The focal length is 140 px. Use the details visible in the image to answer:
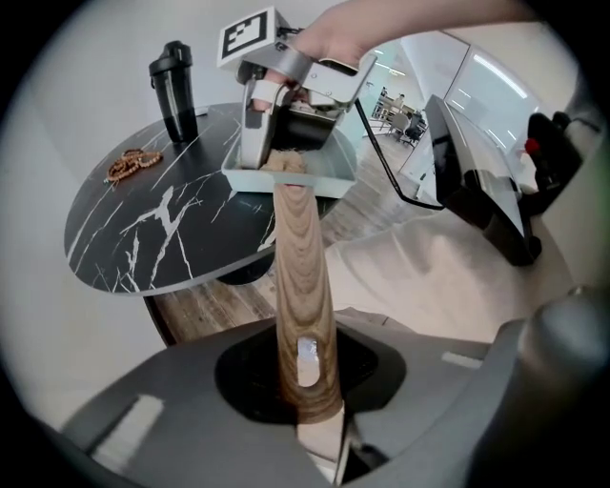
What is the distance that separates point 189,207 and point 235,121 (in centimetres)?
33.7

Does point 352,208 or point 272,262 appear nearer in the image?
point 272,262

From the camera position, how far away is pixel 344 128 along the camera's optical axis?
1541 mm

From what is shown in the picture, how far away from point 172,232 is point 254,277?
71.7 cm

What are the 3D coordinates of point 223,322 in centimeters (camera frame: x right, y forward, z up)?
(-42.7, 64.6, -41.6)

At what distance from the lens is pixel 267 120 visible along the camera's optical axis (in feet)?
0.371

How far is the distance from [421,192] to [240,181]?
2.432m

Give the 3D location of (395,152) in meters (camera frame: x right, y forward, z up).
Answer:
(1.712, 2.200, 1.728)

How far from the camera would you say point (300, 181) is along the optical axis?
149 millimetres

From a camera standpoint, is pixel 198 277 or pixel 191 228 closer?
pixel 198 277

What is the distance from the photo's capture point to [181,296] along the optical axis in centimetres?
65.1

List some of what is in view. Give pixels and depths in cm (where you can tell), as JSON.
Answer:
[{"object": "black marble table", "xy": [163, 228]}, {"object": "dark bottle", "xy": [175, 91]}, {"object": "pale blue-green square pan", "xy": [330, 180], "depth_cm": 15.1}]

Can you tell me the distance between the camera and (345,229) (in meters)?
1.126

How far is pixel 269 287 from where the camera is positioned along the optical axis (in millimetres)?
795

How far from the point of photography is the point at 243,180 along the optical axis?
15.2 centimetres

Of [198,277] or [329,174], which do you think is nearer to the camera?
[198,277]

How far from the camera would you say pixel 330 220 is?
3.748 ft

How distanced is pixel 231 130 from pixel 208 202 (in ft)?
0.846
